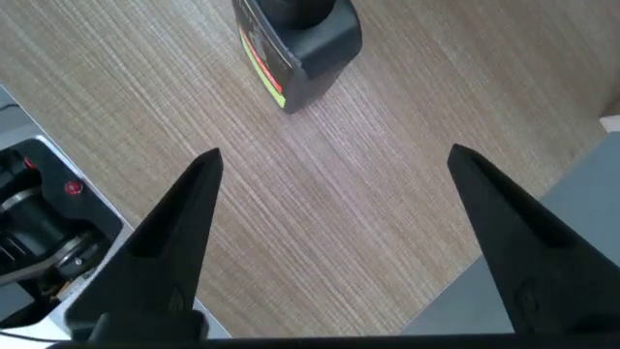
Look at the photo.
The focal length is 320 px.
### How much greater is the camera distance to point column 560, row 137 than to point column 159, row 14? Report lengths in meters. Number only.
0.049

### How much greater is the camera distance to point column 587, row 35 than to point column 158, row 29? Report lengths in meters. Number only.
0.058

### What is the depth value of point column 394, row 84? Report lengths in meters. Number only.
0.235

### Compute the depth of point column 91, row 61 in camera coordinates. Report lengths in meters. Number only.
0.201

